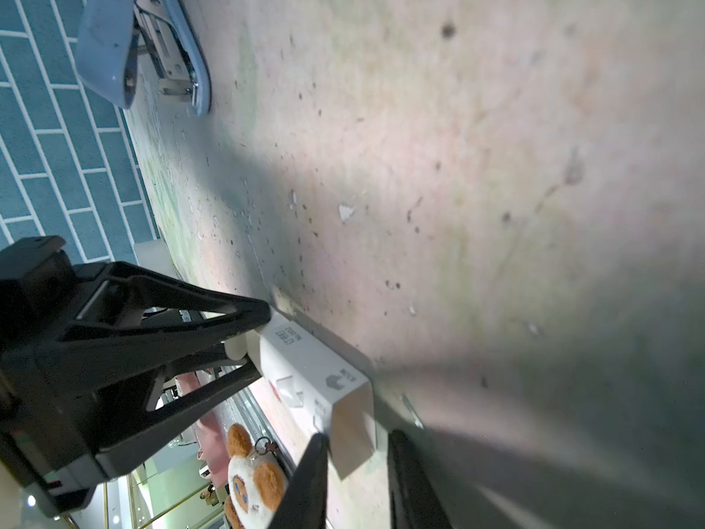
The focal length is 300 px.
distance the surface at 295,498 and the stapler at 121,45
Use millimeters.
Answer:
169
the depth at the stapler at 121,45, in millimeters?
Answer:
128
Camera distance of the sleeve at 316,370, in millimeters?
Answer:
101
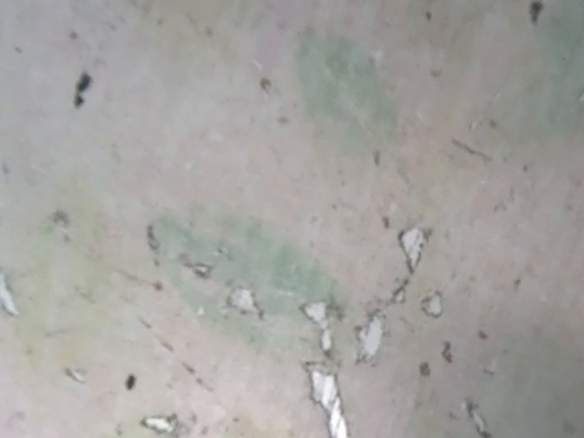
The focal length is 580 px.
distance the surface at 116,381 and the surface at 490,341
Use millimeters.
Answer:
67
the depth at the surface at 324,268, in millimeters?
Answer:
100
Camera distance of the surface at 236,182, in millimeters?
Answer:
106
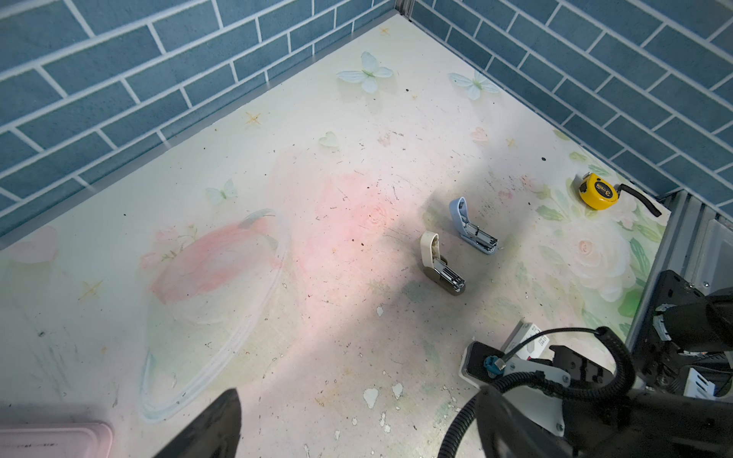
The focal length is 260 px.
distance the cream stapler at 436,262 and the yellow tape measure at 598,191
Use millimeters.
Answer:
345
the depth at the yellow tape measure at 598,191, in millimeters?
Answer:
458
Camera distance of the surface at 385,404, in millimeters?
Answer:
320
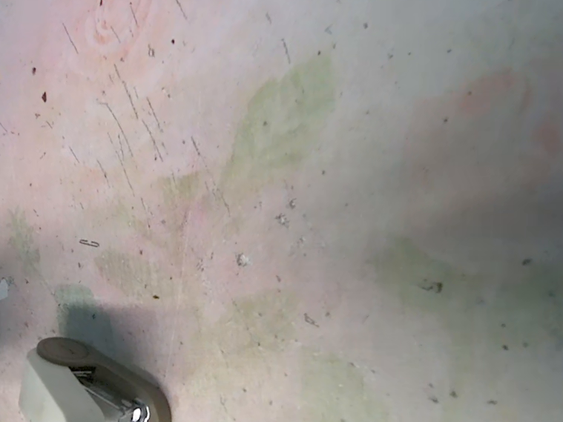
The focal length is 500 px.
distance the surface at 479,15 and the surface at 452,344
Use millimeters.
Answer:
82
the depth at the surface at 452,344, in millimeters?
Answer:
154
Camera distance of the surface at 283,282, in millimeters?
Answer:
175
